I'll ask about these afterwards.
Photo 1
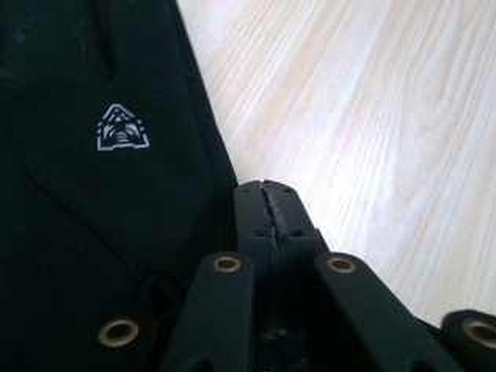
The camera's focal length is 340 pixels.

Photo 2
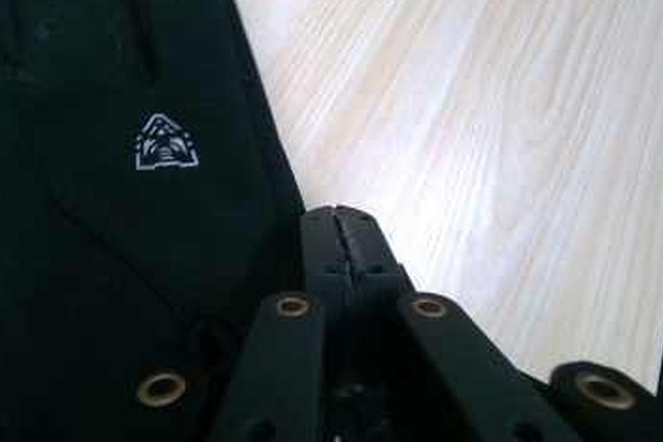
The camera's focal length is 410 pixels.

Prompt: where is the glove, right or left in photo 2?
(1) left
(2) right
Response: 1

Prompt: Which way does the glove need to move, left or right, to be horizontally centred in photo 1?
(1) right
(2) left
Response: 1

